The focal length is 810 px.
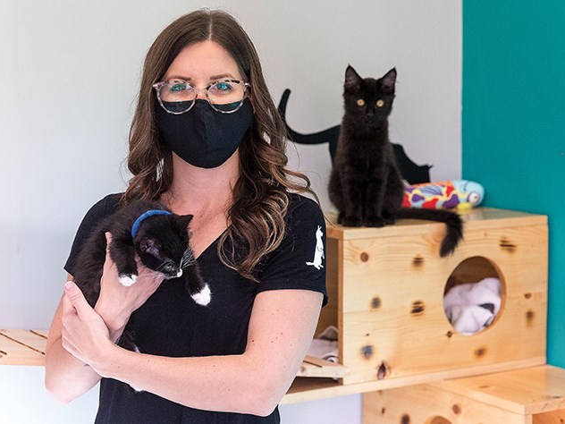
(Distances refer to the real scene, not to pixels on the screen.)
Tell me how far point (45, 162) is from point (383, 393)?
111 cm

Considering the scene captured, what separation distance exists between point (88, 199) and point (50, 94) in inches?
10.6

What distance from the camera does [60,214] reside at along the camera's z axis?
1958 millimetres

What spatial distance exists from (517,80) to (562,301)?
633mm

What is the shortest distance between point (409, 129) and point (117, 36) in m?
0.91

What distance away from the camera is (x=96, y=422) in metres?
1.41

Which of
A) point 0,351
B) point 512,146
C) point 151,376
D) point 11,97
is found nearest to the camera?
point 151,376

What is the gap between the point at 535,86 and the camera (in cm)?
224

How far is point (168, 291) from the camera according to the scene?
1.35 meters

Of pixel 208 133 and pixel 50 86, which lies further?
pixel 50 86

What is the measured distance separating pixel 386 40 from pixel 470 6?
299 millimetres

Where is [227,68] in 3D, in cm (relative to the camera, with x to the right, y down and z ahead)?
(-9, -24, 135)

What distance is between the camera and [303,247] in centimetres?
131

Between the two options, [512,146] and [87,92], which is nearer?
[87,92]

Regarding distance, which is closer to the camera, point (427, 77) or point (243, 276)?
point (243, 276)

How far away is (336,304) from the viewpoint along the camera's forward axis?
2.25 metres

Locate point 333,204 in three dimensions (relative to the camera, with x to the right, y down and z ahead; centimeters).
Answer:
(13, -2, 211)

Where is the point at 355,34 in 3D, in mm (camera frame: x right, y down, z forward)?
(208, -507, 2303)

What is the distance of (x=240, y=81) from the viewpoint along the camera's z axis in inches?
53.5

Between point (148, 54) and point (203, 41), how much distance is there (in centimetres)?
11

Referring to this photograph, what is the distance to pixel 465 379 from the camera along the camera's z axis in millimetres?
2071

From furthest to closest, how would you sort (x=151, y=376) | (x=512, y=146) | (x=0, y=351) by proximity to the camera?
(x=512, y=146), (x=0, y=351), (x=151, y=376)

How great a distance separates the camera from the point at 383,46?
2348mm
